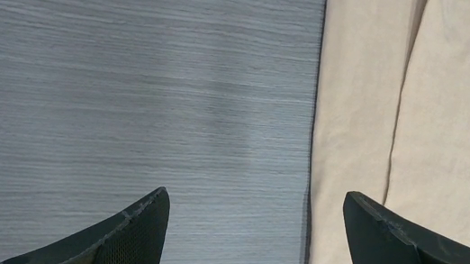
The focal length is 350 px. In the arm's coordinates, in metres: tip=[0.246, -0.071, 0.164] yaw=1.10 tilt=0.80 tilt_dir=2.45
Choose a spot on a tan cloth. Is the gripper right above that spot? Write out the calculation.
Tan cloth: at (451, 54)
Going straight down, the gripper lands at: (219, 157)
Error right in the picture: about 0.217 m
Error up in the picture: about 0.095 m
Picture right, in the arm's axes = (cos(yaw), sin(yaw)) = (cos(1.10), sin(1.10)) = (0.454, 0.891)
Picture up, in the arm's axes = (-sin(yaw), cos(yaw)) = (-0.891, 0.454)
Move = error right * picture right + error up * picture up = 0.217 * (0.454, 0.891) + 0.095 * (-0.891, 0.454) = (0.014, 0.236) m
Target = tip + move = (0.246, -0.071) + (0.014, 0.236) = (0.260, 0.165) m
Distance to move = sqrt(0.014^2 + 0.236^2) = 0.236 m
Lined up (within 0.02 m)? 0.236 >= 0.02, so no
